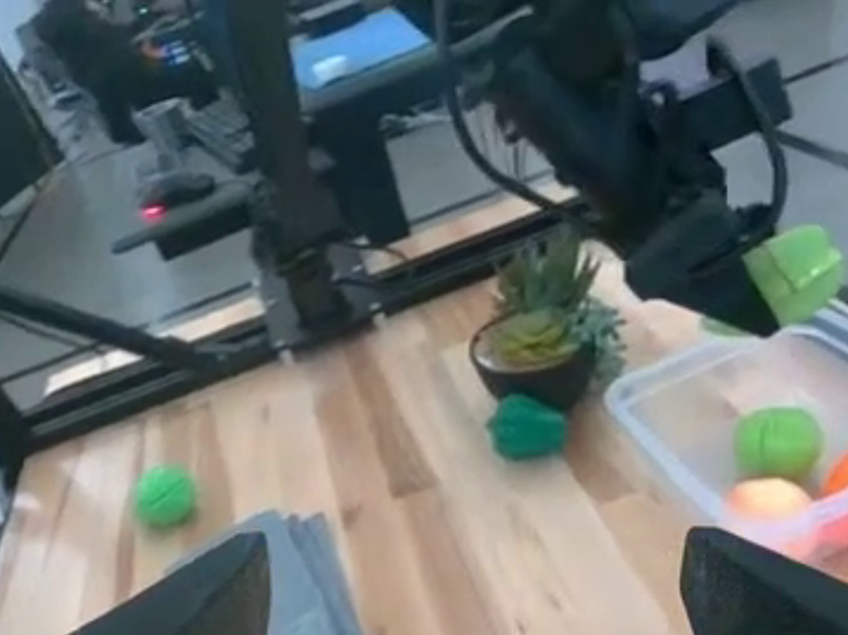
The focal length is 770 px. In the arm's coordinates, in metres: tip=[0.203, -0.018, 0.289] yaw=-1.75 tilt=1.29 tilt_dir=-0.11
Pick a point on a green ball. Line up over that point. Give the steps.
Green ball: at (778, 434)
Spot straight below the gripper: below the image
Gap right in the image ≈ 0.163 m
Gap up in the image ≈ 0.310 m
Image right, in the arm's axes = (cos(yaw), sin(yaw)) = (cos(-1.75), sin(-1.75)) = (-0.178, -0.984)
Image up, in the arm's axes = (-sin(yaw), cos(yaw)) = (0.984, -0.178)
Move = gap right × image right + gap up × image up = 0.163 × (-0.178, -0.984) + 0.310 × (0.984, -0.178) = (0.276, -0.216) m
Target = tip + move = (0.203, -0.018) + (0.276, -0.216) = (0.479, -0.234) m
Length of the move = √(0.276² + (-0.216)²) = 0.350 m
Lined up before the move (within 0.02 m)? 0.350 ≥ 0.02, so no
